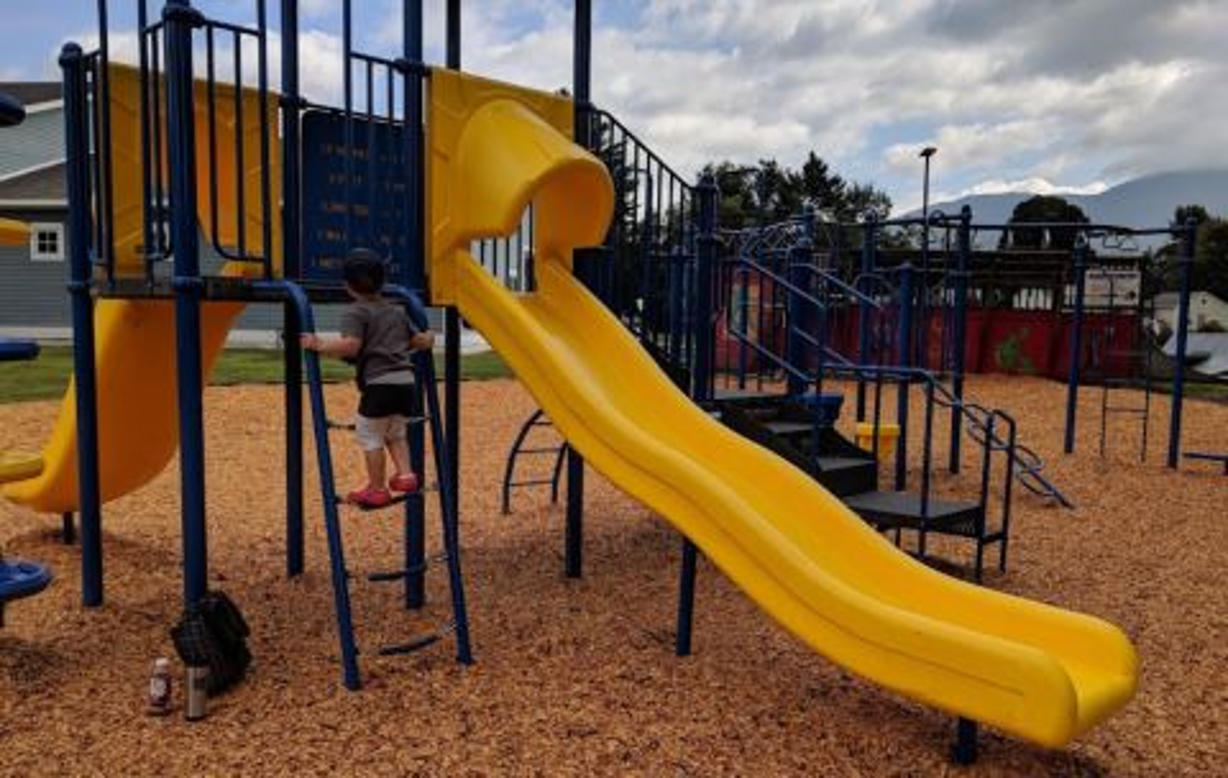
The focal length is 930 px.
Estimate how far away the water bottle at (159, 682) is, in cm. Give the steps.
Edges: (160, 657), (160, 715)
Actual size ≈ 22.1 cm
Size in pixels = 715 - 657 = 58 px
Distance = focal length * actual size / size in pixels = 930 * 22.1 / 58 = 354.4 cm
